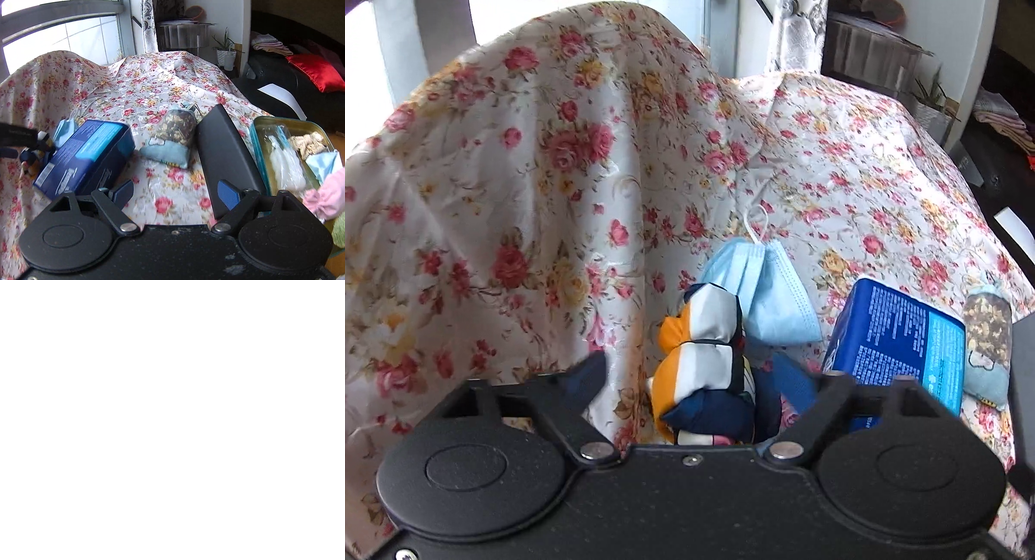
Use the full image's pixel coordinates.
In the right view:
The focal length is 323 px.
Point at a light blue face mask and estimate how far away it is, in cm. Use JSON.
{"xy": [768, 298], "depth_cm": 19.9}
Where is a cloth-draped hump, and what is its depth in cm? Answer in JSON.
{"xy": [518, 172], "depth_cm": 15.1}
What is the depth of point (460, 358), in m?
0.13
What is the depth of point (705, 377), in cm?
13.2
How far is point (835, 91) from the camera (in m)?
0.47
